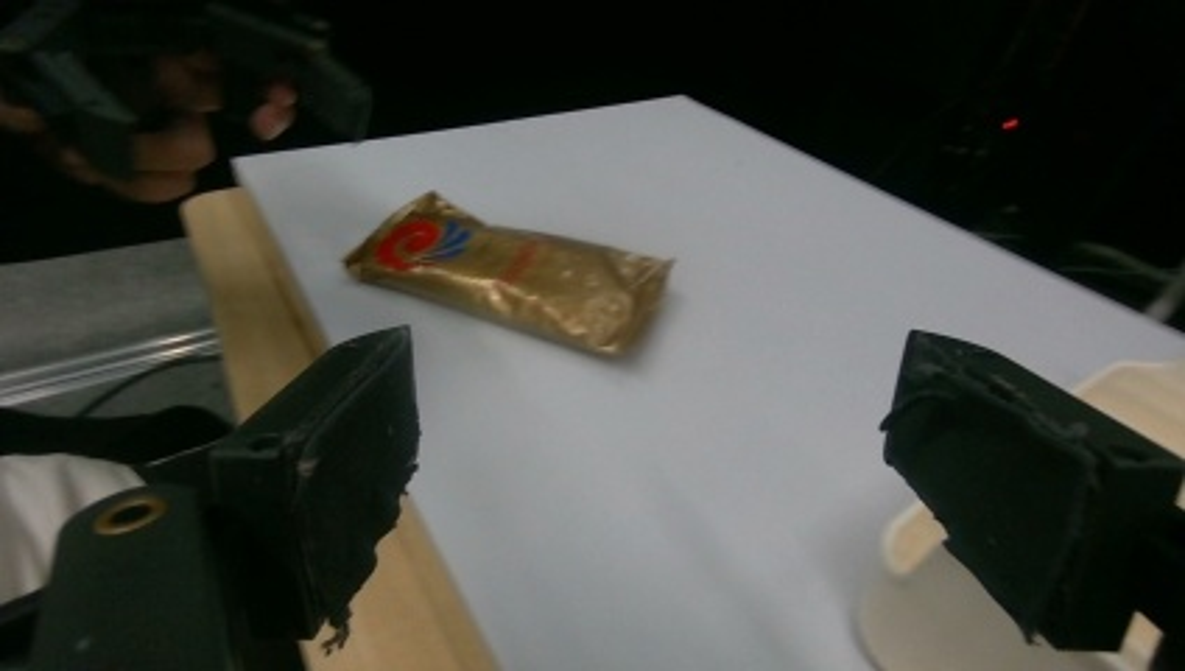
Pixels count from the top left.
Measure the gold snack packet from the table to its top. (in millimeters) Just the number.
29
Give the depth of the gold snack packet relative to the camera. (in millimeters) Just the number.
358
